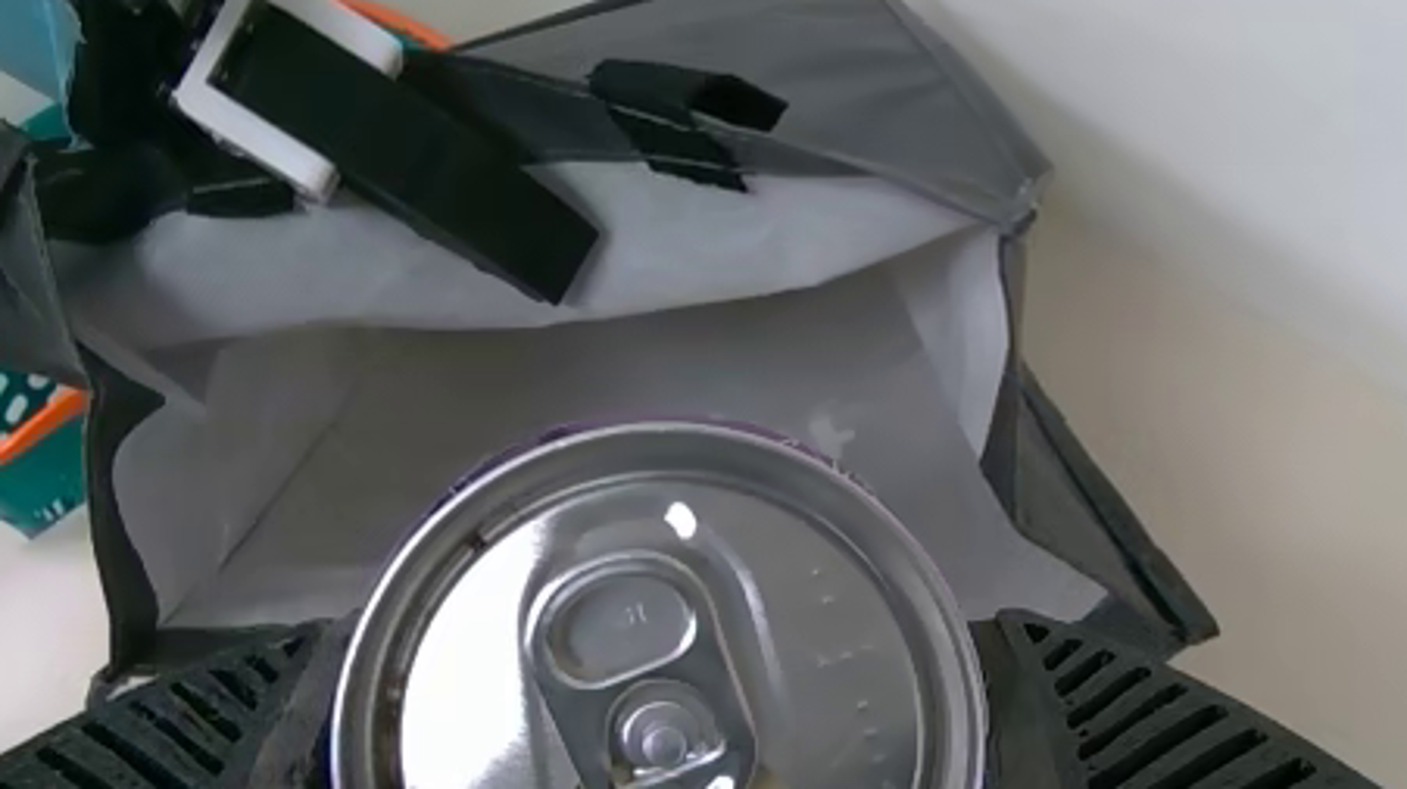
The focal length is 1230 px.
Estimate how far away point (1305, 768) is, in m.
0.09
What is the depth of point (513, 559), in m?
0.10
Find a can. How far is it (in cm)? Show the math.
Pixel: (662, 709)
Edges: (332, 745), (984, 745)
Size in the image = 984 - 332 = 652 px
Real size ≈ 5.4 cm
Distance from the camera = focal length × real size / size in the image = 1230 × 5.4 / 652 = 10.2 cm
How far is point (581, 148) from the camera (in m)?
0.31
